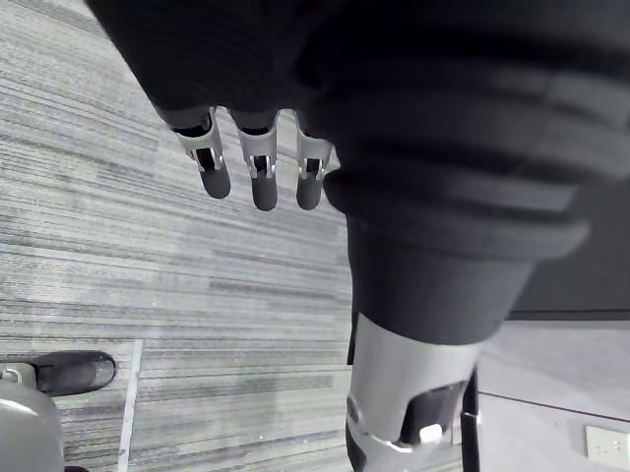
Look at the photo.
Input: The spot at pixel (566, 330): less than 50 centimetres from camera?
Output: no
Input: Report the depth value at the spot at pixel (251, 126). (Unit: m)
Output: 0.117 metres
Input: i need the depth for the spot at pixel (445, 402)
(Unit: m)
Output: 0.079 metres
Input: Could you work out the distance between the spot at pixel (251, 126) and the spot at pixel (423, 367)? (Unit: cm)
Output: 10.4 centimetres
